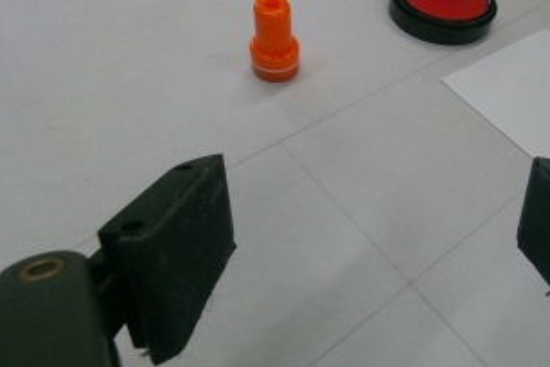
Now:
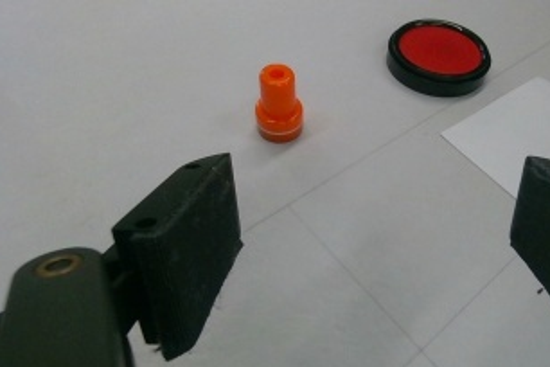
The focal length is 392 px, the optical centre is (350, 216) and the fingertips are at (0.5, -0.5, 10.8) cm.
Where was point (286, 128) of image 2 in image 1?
[281, 66]
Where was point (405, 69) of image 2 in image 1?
[405, 13]
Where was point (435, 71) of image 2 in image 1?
[437, 15]
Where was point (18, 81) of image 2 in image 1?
[8, 13]
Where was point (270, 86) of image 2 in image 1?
[265, 16]
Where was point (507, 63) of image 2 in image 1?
[513, 15]
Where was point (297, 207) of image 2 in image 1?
[289, 143]
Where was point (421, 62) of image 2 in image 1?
[422, 6]
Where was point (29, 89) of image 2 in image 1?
[19, 20]
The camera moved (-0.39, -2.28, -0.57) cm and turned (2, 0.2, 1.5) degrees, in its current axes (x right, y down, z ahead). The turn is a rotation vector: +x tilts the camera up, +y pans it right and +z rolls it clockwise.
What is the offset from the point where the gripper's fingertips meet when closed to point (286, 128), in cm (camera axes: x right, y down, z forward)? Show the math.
Match in image 1: (281, 66)
Lens distortion: small
Corrected for the turn = (281, 66) rotated by (-2, -0.2, -1.5) degrees = (277, 83)
Shift in y = 83 - 128 = -45 px
Pixels from centre = 83 - 216 = -133 px
Depth = (focal length × move down - pixels from centre × move ahead) / shift = (392 × (-2.28) - (-133) × (-0.57)) / (-45) = (-893.76 - 75.81) / (-45) = -969.57 / (-45) = 21.5 cm
Right of the camera = (x - centre x) × depth / focal length = (286 - 350) × 21.5 / 392 = -3.5 cm
Down from the camera = (y - centre y) × depth / focal length = (128 - 216) × 21.5 / 392 = -4.8 cm
Offset = (right, down, depth) - fingertips = (-3.5, -4.8, 21.5) - (0.5, -0.5, 10.8) = (-4.0, -4.3, 10.7) cm
Between the fingers? no
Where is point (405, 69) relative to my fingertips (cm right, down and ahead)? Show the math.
Match in image 1: (405, 13)
Lens distortion: small
Corrected for the turn = (405, 13) rotated by (-2, -0.2, -1.5) degrees = (398, 29)
Shift in y = 29 - 69 = -40 px
Pixels from centre = 29 - 216 = -187 px
Depth = (focal length × move down - pixels from centre × move ahead) / shift = (392 × (-2.28) - (-187) × (-0.57)) / (-40) = (-893.76 - 106.59) / (-40) = -1000.35 / (-40) = 25.0 cm
Right of the camera = (x - centre x) × depth / focal length = (405 - 350) × 25.0 / 392 = 3.5 cm
Down from the camera = (y - centre y) × depth / focal length = (69 - 216) × 25.0 / 392 = -9.4 cm
Offset = (right, down, depth) - fingertips = (3.5, -9.4, 25.0) - (0.5, -0.5, 10.8) = (3.0, -8.9, 14.2) cm
Between the fingers? no
